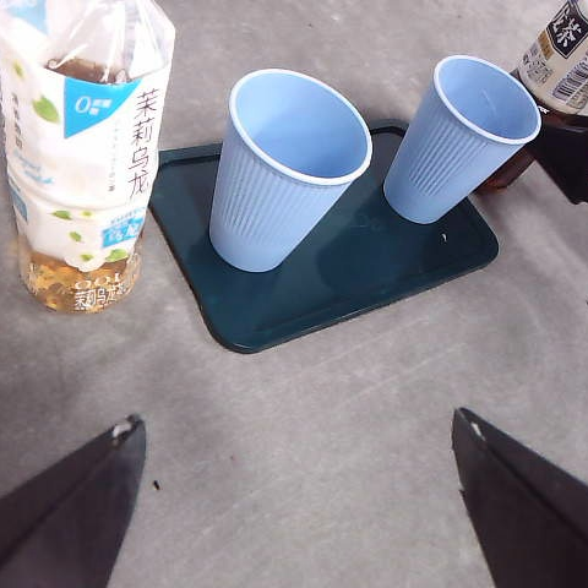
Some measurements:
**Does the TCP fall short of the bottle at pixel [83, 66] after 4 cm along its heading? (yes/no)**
Yes

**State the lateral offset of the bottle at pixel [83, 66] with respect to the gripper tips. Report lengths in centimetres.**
7.5 left

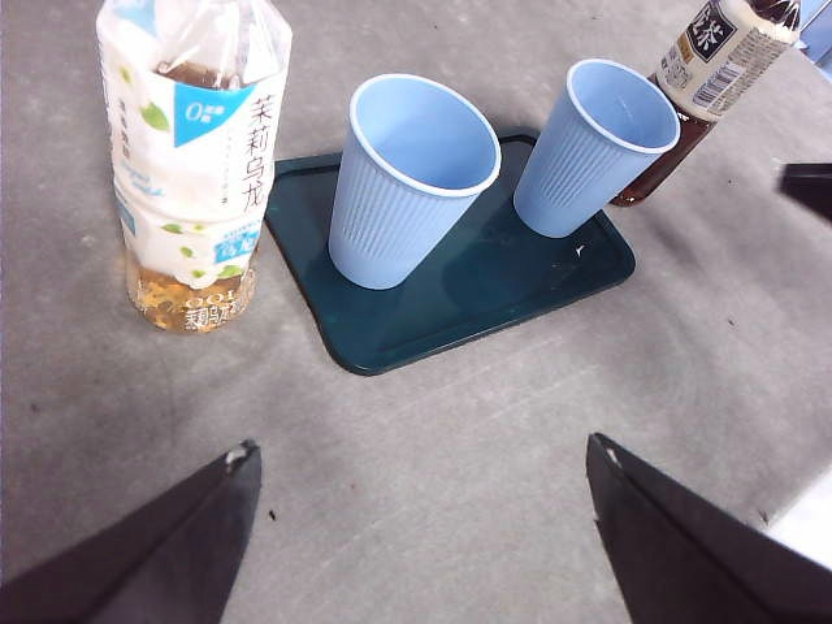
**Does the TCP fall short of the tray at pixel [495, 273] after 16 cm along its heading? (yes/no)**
Yes

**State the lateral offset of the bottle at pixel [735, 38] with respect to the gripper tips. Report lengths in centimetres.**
20.1 right

